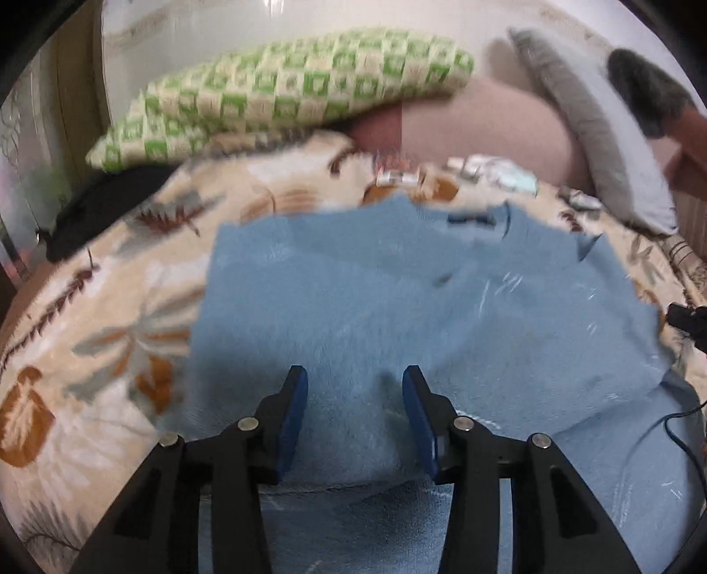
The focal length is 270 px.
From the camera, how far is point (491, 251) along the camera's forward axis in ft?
0.80

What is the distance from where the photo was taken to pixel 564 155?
0.38 m

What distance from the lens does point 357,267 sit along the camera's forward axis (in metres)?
0.20

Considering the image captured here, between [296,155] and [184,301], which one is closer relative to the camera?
[184,301]

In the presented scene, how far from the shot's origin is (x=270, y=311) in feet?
0.52

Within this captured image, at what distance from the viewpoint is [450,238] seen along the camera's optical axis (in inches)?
10.09

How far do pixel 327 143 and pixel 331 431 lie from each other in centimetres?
43.4

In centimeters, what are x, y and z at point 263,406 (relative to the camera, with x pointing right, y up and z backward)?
(-3.1, -3.6, -8.7)

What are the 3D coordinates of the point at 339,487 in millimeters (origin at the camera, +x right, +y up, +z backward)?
(-6, -82, -101)

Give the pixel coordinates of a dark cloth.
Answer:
(102, 208)

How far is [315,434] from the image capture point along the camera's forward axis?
11.6 cm

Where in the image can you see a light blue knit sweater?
[398, 309]

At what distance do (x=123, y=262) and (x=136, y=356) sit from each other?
151mm

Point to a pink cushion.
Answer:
(486, 133)

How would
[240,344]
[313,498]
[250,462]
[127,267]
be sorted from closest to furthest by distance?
[250,462], [313,498], [240,344], [127,267]

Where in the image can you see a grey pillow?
[597,146]

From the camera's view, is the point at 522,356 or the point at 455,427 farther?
the point at 522,356

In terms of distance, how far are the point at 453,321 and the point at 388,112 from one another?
1.371ft

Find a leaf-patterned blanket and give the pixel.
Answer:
(111, 336)

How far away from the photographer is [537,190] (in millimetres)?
391

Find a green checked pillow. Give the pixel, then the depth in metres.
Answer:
(287, 102), 0.309 metres

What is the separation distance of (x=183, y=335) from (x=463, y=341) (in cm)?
19.3

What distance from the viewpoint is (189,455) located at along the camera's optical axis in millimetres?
62
